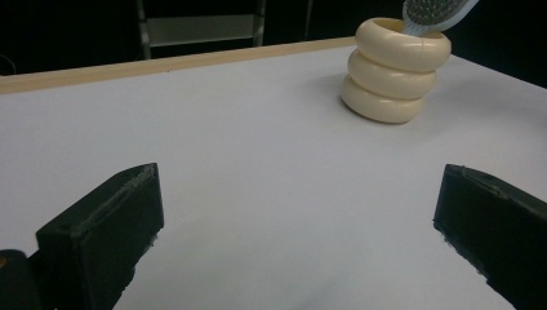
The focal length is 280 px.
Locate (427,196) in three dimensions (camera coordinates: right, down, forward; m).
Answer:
(0.138, 0.037, 0.250)

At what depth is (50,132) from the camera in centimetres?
24.6

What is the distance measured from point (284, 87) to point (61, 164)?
0.860ft

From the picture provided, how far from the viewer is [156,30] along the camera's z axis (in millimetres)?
1548

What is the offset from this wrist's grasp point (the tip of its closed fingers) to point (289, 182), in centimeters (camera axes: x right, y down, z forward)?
(0.4, 1.6, 12.7)

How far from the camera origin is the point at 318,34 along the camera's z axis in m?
1.723

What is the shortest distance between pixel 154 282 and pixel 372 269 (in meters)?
0.138

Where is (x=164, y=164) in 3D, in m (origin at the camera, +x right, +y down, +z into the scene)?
(-0.092, 0.008, 0.235)

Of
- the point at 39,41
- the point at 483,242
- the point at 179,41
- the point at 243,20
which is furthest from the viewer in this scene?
the point at 243,20

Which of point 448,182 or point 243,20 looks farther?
point 243,20

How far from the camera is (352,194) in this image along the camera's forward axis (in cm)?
24.0

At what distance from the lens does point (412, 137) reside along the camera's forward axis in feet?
1.067

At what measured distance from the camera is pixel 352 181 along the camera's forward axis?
0.252 m

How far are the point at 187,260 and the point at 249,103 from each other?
0.671 ft

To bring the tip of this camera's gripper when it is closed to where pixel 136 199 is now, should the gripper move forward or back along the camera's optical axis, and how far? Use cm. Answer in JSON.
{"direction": "back", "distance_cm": 4.3}

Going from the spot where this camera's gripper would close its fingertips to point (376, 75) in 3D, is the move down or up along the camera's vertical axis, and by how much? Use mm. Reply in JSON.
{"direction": "up", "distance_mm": 95}

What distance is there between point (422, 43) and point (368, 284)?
0.778 ft

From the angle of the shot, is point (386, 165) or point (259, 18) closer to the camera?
point (386, 165)

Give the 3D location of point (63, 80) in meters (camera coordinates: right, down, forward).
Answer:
(-0.271, -0.096, 0.358)

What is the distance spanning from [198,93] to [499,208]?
12.38 inches

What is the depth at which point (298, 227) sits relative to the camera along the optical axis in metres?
0.205

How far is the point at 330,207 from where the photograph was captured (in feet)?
0.736

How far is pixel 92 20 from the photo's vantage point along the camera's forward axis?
1185mm

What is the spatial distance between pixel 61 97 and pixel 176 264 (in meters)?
0.238

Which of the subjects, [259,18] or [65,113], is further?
[259,18]

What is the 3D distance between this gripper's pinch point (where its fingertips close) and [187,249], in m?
0.106

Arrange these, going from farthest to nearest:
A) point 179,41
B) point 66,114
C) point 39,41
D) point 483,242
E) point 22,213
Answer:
point 179,41 > point 39,41 > point 66,114 > point 22,213 > point 483,242
